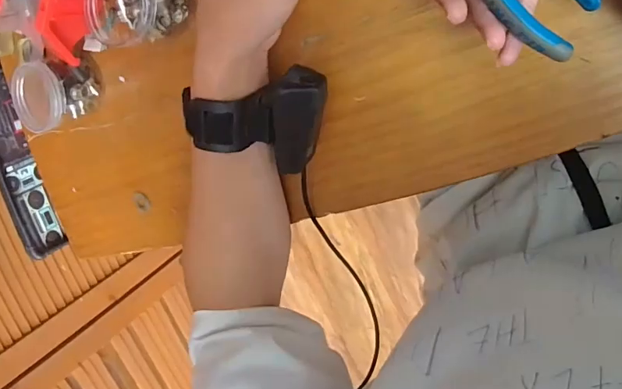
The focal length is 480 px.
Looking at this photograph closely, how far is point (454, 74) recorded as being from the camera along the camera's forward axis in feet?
0.994

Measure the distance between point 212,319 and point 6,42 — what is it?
0.381 metres

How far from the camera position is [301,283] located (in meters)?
1.354

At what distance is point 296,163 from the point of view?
33.8cm

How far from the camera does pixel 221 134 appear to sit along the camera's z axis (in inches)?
11.86

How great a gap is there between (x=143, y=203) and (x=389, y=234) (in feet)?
2.933

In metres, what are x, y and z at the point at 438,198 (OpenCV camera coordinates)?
(0.134, 0.007, 0.498)

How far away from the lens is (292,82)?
292 mm

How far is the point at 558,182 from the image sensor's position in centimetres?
39.5

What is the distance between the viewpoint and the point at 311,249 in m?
1.306

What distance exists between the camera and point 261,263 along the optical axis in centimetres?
36.7

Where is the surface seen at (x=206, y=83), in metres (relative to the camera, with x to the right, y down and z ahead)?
(-0.064, -0.066, 0.283)

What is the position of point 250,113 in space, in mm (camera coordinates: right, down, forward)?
(-39, -52, 310)

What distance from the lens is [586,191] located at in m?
0.388
